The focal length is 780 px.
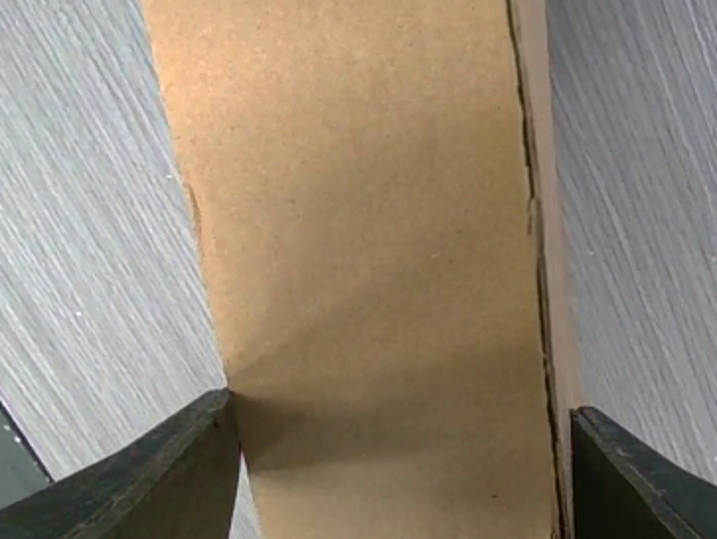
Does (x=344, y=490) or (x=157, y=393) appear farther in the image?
(x=157, y=393)

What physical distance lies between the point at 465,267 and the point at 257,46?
4.6cm

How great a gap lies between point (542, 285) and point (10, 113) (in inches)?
10.44

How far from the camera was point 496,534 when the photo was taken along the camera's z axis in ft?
0.446

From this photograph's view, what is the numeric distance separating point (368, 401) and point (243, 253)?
33 millimetres

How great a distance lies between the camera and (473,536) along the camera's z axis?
13.7 centimetres

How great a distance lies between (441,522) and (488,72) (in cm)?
7.9

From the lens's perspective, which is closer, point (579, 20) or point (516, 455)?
point (516, 455)

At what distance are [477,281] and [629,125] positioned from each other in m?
0.195

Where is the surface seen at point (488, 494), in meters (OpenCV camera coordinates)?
(0.023, 0.040, 0.134)

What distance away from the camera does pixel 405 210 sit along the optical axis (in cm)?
12.2

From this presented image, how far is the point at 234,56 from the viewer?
0.397 feet

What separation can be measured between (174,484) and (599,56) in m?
0.237

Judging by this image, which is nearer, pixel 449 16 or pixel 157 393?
pixel 449 16

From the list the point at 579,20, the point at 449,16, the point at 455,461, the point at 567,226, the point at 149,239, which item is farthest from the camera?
the point at 149,239

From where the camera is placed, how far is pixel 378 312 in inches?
5.05

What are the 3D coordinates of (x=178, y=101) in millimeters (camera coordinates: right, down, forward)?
(-28, -26, 125)

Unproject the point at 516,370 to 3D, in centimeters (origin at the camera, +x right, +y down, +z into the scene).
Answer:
(2.6, 1.7, 12.7)

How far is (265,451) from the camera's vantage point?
141 millimetres

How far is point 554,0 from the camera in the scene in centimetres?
28.1

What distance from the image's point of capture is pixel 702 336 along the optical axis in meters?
0.310

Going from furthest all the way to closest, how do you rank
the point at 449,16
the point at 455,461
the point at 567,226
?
the point at 567,226
the point at 455,461
the point at 449,16

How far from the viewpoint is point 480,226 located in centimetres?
12.1
